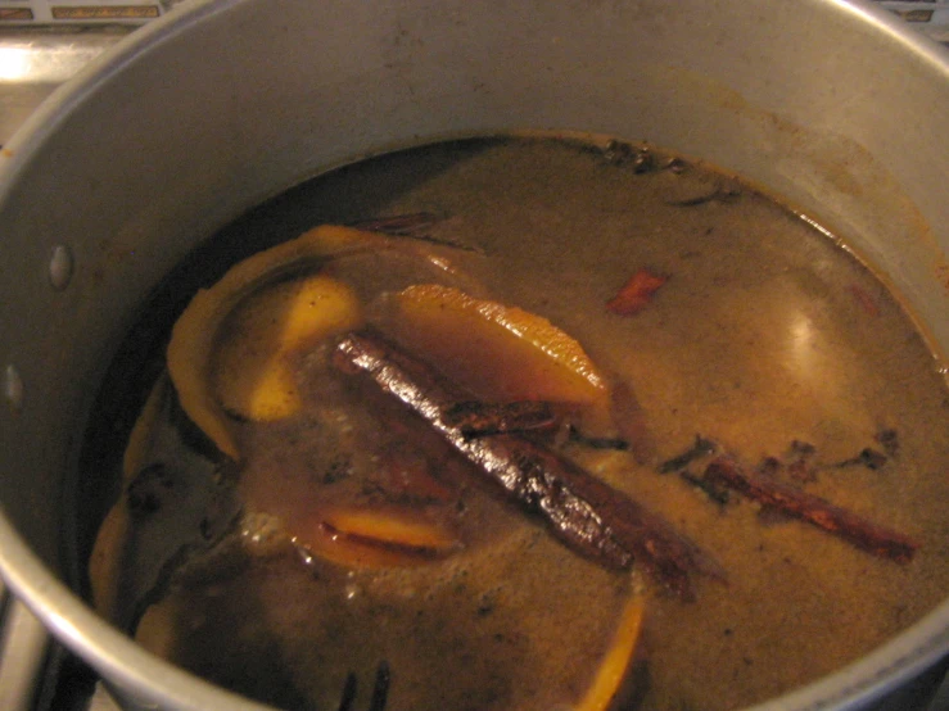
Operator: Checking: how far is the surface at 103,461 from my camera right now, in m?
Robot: 0.27 m
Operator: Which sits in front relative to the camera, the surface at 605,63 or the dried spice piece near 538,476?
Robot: the dried spice piece near 538,476
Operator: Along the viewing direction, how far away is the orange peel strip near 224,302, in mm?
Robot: 281 mm
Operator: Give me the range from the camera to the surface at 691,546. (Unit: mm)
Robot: 247 mm
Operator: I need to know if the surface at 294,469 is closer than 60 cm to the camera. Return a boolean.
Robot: true
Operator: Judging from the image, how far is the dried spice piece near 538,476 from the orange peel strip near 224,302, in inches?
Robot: 3 in
